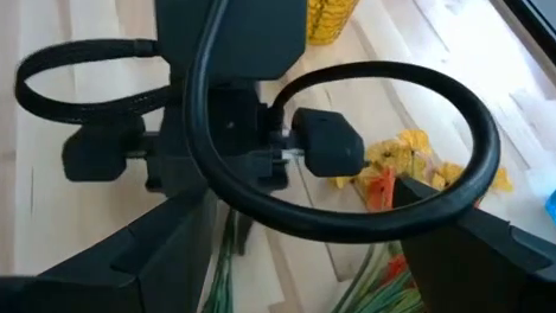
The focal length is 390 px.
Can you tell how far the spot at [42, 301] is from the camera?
About 1.5 in from the camera.

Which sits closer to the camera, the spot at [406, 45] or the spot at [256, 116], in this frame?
That would be the spot at [256, 116].

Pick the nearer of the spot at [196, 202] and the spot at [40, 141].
The spot at [196, 202] is closer to the camera.

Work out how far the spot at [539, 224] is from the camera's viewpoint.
13.9 in.

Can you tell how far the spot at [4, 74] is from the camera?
Close to 13.1 in.

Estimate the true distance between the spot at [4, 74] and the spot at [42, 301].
About 14.9 in apart.

